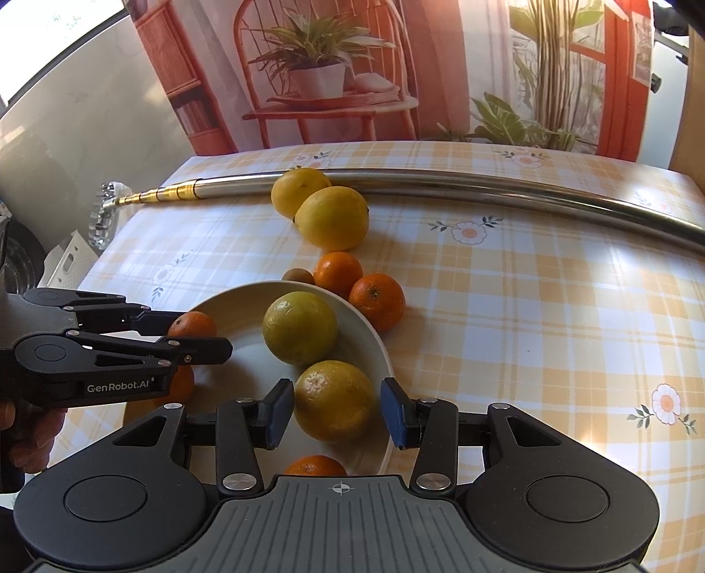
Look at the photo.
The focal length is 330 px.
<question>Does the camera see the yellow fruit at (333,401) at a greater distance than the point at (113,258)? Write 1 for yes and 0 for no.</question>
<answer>0</answer>
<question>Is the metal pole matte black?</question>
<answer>No, it's shiny silver.</answer>
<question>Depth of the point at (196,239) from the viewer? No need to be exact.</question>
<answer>Around 37 centimeters</answer>
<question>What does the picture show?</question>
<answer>Black grippers reach over a plate of round yellow and orange fruit on a checked, flowered tablecloth, with more fruit and a metal pole behind.</answer>
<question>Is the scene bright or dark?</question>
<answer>Bright, with light reflecting off the table.</answer>
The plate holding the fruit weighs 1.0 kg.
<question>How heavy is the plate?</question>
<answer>1.0 kg</answer>
